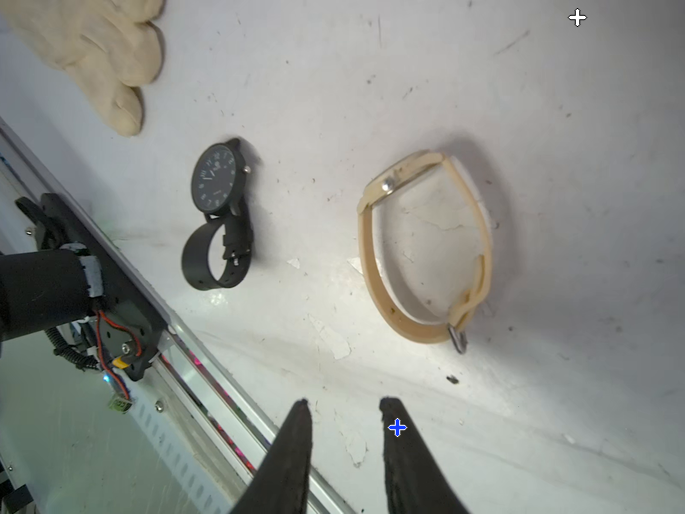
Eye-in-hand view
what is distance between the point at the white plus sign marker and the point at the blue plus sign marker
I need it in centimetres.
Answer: about 14 cm
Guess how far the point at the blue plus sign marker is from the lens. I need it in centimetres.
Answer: about 8 cm
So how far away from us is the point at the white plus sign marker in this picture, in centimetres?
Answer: about 10 cm
